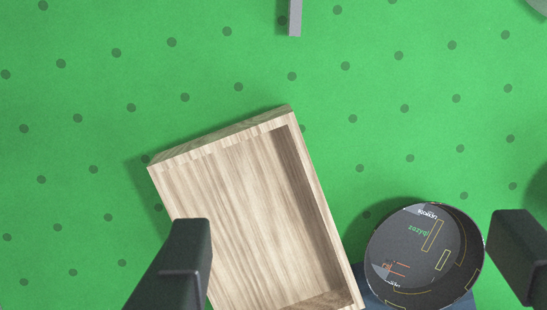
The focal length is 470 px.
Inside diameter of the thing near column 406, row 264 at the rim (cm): 11.7
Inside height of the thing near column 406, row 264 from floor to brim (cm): 2.8
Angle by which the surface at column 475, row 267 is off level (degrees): 73
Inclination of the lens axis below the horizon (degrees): 74
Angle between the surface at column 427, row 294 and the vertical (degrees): 24
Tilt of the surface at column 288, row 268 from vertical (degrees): 90
